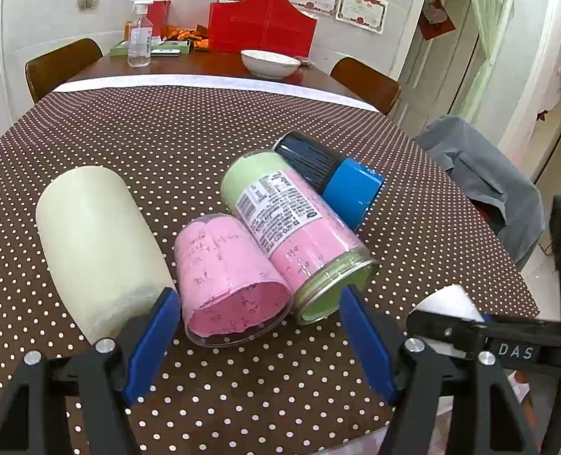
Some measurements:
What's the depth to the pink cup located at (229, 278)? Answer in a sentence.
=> The estimated depth of the pink cup located at (229, 278) from the camera is 0.133 m.
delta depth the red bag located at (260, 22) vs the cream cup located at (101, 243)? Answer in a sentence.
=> Along the viewing axis, the red bag located at (260, 22) lies beyond the cream cup located at (101, 243) by 0.692 m.
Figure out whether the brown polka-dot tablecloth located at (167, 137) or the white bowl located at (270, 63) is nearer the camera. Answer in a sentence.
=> Checking the white bowl located at (270, 63) against the brown polka-dot tablecloth located at (167, 137), the one with less depth is the brown polka-dot tablecloth.
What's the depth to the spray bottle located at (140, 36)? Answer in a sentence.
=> From the viewpoint of this photo, the spray bottle located at (140, 36) is 0.532 m away.
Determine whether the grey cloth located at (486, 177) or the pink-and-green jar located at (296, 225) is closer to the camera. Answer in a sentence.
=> Of the two, the grey cloth located at (486, 177) and the pink-and-green jar located at (296, 225), the one nearest the camera is the pink-and-green jar.
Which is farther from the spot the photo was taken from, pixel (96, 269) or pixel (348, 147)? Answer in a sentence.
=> Ranking pixel (96, 269) and pixel (348, 147) by depth, the farther comes out as pixel (348, 147).
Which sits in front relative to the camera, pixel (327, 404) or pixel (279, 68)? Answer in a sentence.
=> The nearer to the camera, of pixel (327, 404) and pixel (279, 68), is pixel (327, 404).
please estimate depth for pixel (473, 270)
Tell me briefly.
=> In camera coordinates, pixel (473, 270) has a depth of 0.292 m.
